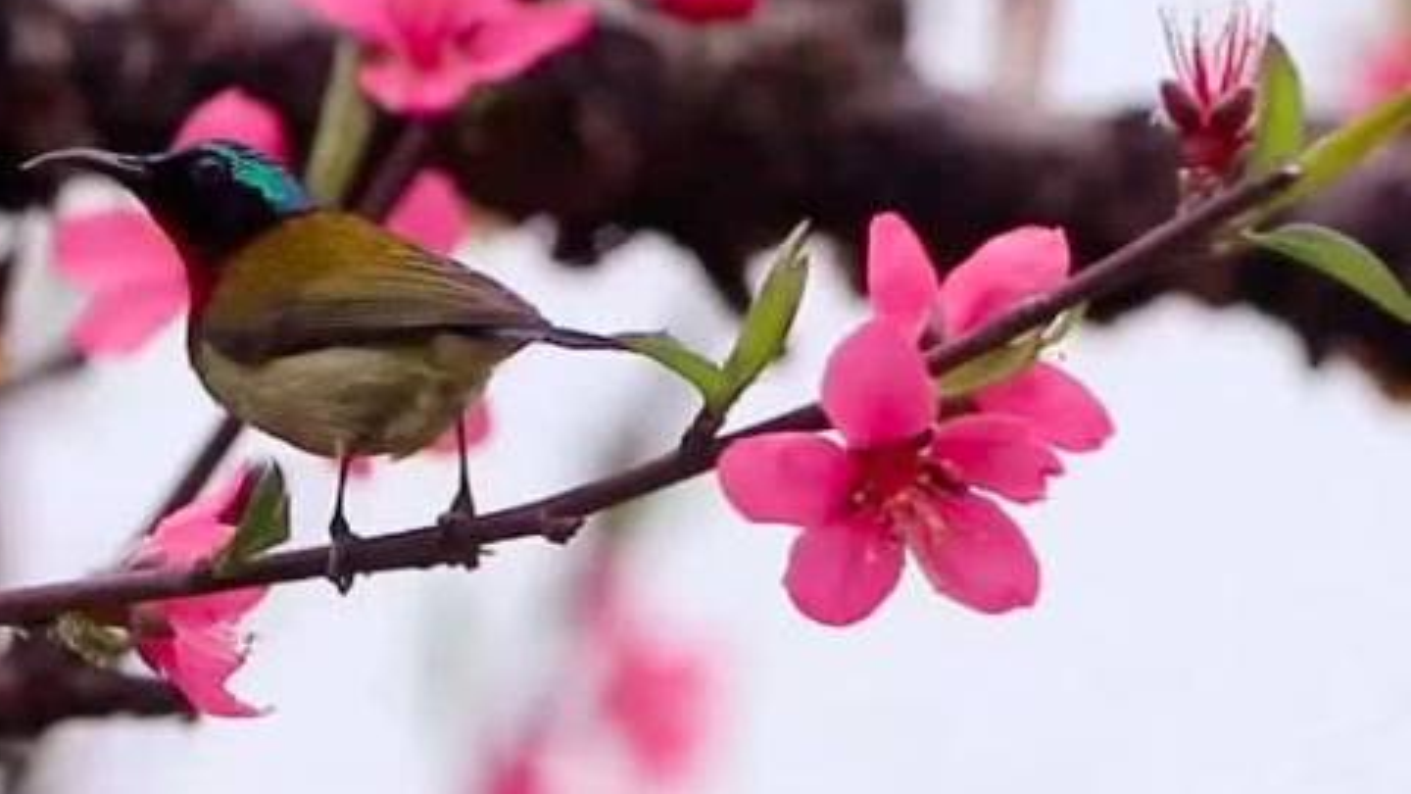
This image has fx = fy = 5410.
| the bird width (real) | 4 cm |
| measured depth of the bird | 81 cm |
